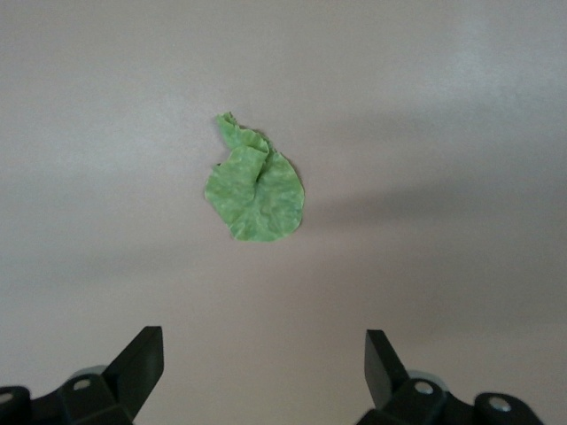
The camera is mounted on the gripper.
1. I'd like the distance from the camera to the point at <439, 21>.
~350 millimetres
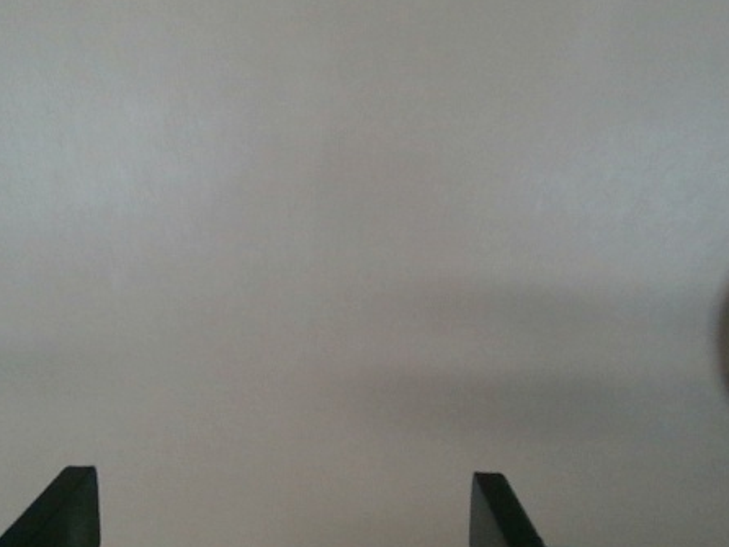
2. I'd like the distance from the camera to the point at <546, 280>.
~493 millimetres
